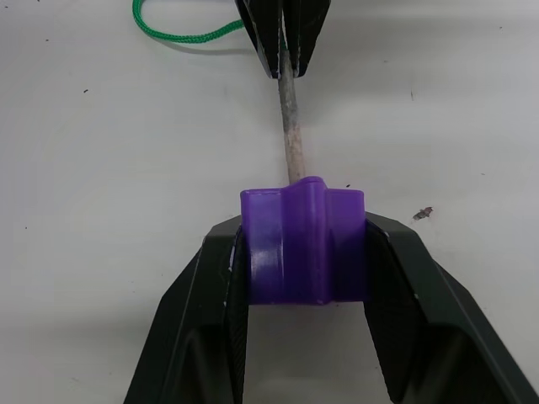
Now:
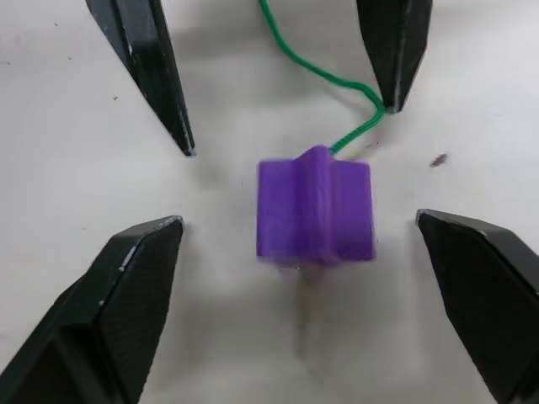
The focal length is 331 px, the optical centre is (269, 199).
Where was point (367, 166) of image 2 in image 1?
moved
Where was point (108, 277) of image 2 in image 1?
on the gripper
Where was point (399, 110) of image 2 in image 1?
moved
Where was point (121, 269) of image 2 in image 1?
on the gripper
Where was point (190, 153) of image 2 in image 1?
moved
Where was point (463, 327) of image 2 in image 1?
on the gripper
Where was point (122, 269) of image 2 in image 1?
on the gripper
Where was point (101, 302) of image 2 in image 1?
on the gripper
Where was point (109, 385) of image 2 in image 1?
on the gripper
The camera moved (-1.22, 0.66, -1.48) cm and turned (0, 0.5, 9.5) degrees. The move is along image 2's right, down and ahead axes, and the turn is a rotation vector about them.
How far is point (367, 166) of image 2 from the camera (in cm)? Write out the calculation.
In image 1: it moved, so can't triangulate
Depth ≈ 9.0 cm
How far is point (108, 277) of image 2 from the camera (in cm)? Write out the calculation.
In image 1: it moves with the camera, so can't triangulate
Depth ≈ 6.3 cm
